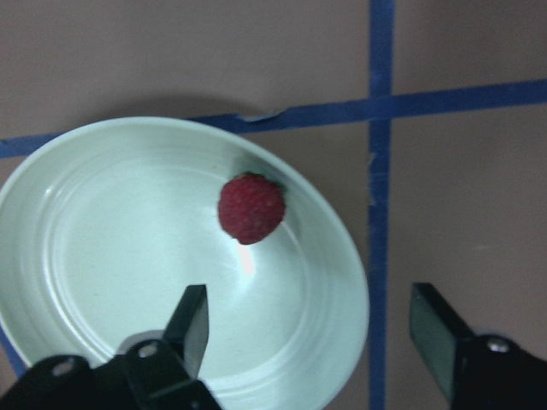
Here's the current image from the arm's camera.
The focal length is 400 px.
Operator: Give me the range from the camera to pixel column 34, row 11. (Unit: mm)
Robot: 178
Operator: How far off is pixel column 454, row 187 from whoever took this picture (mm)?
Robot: 187
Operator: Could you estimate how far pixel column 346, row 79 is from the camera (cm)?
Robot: 17.4
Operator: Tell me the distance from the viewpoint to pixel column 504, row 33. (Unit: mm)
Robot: 159
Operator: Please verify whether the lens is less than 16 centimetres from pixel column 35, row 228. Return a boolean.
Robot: False
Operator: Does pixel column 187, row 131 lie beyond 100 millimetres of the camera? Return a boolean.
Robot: True
